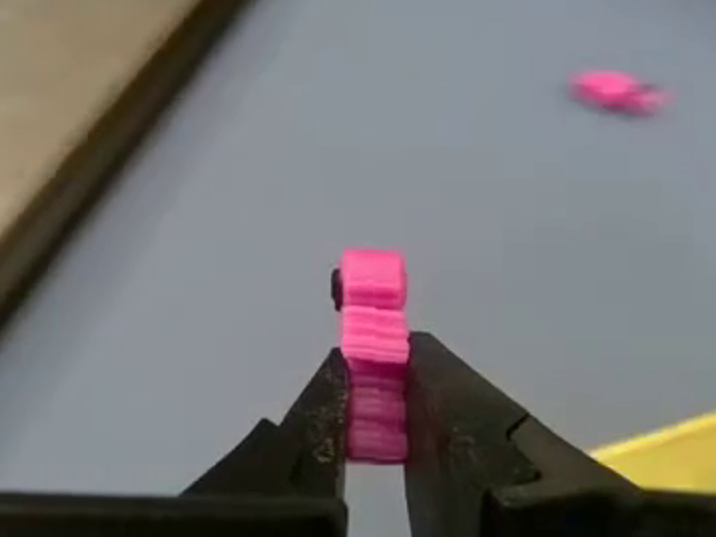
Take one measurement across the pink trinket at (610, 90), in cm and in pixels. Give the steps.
Physical span: about 4.3 cm
Edge pixels: (569, 81), (662, 102)
Apparent span = sqrt((662 - 569)^2 + (102 - 81)^2) = 95 px
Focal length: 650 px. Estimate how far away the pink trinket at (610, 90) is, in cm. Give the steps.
Distance = focal length * physical span / apparent span = 650 * 4.3 / 95 = 29.4 cm
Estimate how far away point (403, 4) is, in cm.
35.7
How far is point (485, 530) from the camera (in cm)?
5.6
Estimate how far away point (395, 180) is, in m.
0.28
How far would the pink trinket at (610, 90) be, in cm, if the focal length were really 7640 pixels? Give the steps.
Distance = focal length * physical span / apparent span = 7640 * 4.3 / 95 = 345.8 cm
